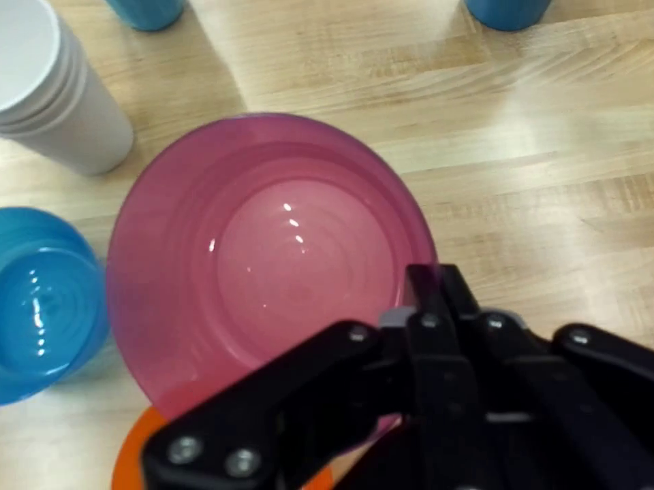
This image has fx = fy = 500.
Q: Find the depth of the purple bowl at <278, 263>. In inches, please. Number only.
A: 8.1
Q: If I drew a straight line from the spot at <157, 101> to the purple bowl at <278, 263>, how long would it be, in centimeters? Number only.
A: 23.8
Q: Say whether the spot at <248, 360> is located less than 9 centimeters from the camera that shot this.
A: no
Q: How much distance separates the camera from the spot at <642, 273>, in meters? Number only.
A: 0.332
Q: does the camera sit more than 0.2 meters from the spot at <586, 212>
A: yes
